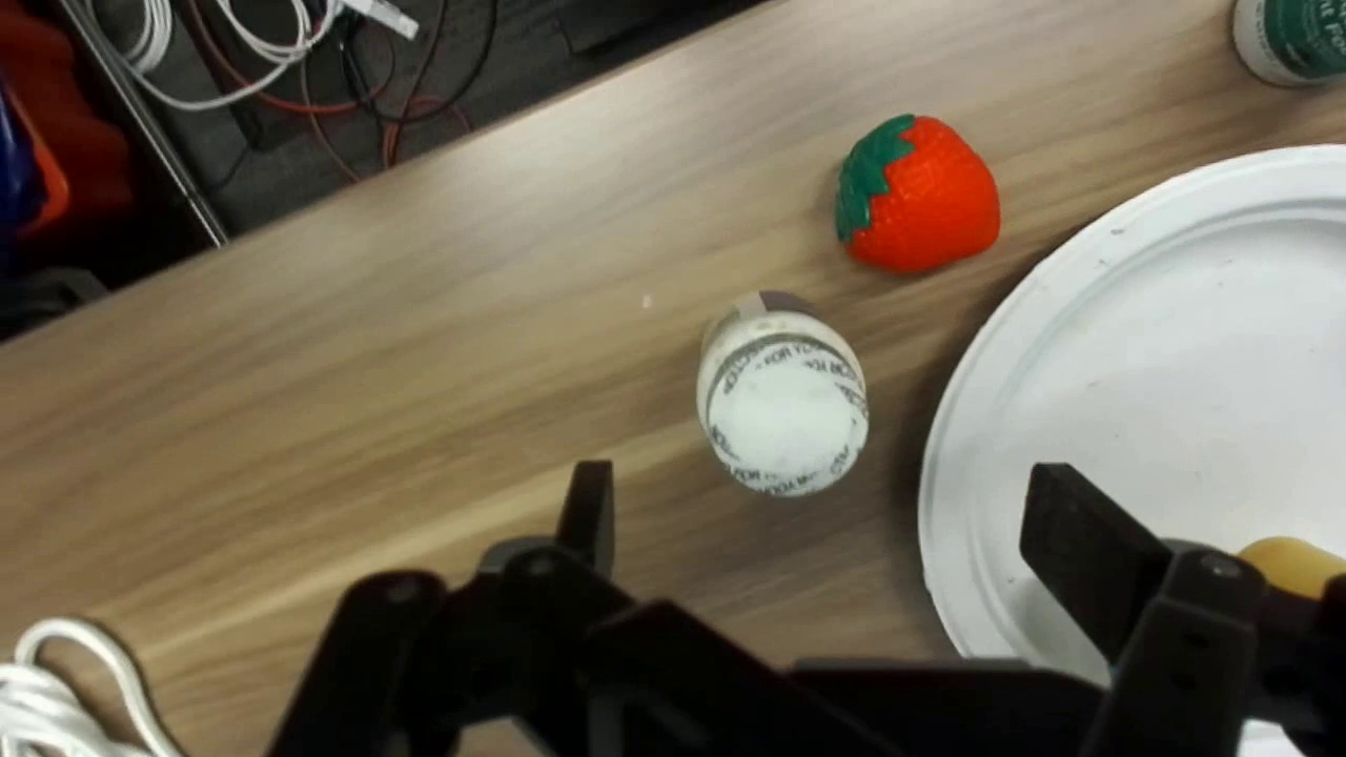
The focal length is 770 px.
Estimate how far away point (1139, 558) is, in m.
0.125
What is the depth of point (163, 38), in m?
1.294
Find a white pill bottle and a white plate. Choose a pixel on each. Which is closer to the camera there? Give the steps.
White pill bottle: at (789, 414), depth ≈ 18.6 cm
White plate: at (1188, 347), depth ≈ 26.1 cm
Compare the depths: 18.6 < 26.1
Closer to the camera: white pill bottle
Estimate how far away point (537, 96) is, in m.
1.283
